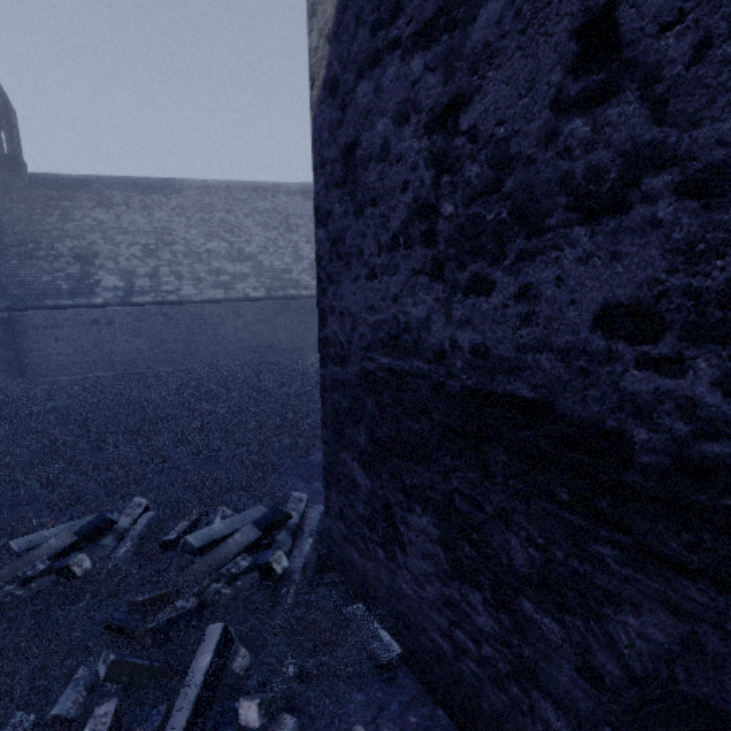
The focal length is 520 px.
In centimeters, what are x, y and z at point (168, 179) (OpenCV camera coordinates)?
(-1050, -967, 2756)

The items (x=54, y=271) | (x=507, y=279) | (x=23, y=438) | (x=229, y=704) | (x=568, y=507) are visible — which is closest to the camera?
(x=568, y=507)

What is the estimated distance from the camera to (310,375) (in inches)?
670

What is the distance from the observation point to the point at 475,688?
3.17 m

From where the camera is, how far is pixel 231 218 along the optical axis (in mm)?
26901

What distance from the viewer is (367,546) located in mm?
4422

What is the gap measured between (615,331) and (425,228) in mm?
1455

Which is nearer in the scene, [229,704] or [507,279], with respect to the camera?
[507,279]

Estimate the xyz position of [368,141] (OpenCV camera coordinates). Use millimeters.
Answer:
(0, -1559, 3856)

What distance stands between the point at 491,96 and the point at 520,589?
8.12 ft

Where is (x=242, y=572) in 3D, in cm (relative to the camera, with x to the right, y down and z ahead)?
(-110, 185, 437)

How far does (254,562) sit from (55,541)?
2.20 m

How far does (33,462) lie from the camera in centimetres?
835

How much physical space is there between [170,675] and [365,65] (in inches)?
177

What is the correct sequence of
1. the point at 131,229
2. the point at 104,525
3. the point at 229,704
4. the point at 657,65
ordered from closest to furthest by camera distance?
1. the point at 657,65
2. the point at 229,704
3. the point at 104,525
4. the point at 131,229

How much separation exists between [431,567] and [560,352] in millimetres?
1871

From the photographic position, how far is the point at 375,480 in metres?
4.15

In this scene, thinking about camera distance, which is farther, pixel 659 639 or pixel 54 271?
pixel 54 271

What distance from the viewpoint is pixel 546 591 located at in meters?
2.56

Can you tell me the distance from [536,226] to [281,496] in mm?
5508

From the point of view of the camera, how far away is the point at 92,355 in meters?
21.1

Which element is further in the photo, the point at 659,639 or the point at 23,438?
the point at 23,438

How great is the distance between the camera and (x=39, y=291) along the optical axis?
803 inches
